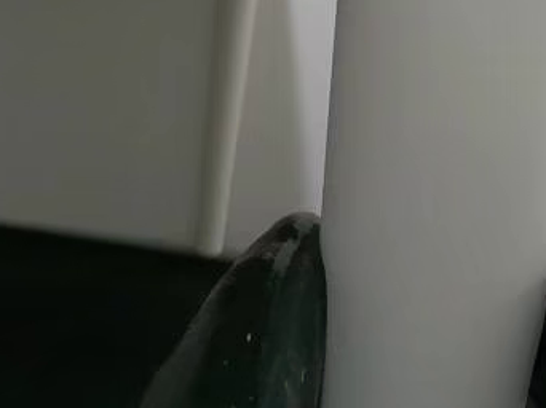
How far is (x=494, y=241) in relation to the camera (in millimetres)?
71

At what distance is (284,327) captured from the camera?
0.227 feet

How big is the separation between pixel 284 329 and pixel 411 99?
0.093ft

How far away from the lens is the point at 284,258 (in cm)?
7.9

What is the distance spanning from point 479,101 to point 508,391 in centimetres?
3.7

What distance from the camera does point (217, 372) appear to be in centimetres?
6.2

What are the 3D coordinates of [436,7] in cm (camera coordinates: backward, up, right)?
(-6.6, 2.1, 1.7)

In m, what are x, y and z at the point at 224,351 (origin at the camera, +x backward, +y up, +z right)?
(-0.064, -0.014, -0.005)

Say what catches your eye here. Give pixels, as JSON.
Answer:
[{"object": "tabletop", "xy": [31, 16]}]

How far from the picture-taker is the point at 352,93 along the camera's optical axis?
0.074 m

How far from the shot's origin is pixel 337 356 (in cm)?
8.3

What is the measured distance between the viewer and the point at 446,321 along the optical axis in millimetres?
75

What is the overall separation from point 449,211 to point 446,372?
0.020 meters

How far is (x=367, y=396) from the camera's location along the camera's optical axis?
0.267 ft
